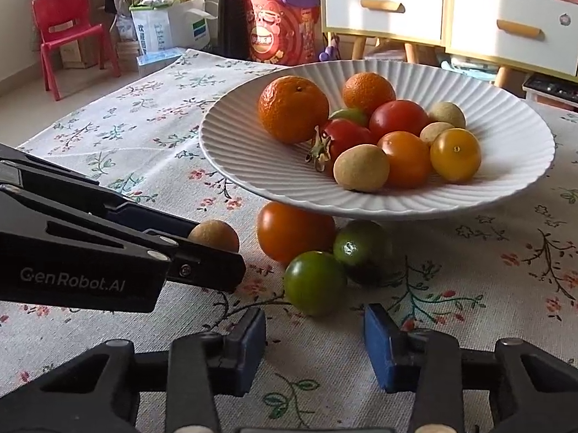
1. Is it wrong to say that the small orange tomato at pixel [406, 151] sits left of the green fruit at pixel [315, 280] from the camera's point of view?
Yes.
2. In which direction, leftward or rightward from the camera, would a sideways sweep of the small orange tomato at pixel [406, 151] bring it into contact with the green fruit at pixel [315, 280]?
Leftward.
